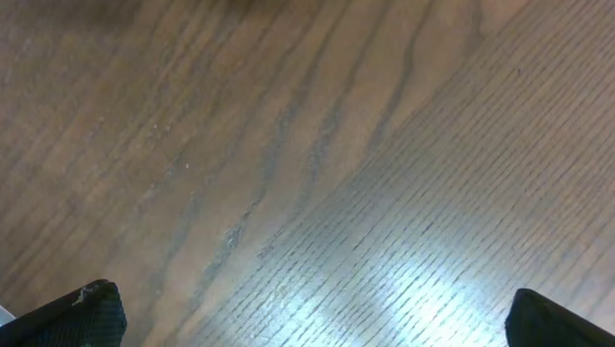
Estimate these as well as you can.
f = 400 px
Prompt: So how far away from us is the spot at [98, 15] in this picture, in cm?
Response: approximately 18.1 centimeters

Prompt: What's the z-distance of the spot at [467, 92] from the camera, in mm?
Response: approximately 201 millimeters

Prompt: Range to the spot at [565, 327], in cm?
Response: approximately 7.1 centimeters

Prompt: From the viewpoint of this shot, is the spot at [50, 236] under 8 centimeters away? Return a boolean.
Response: false

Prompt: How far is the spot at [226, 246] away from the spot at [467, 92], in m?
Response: approximately 0.145 meters

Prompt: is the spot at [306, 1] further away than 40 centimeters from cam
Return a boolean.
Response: false

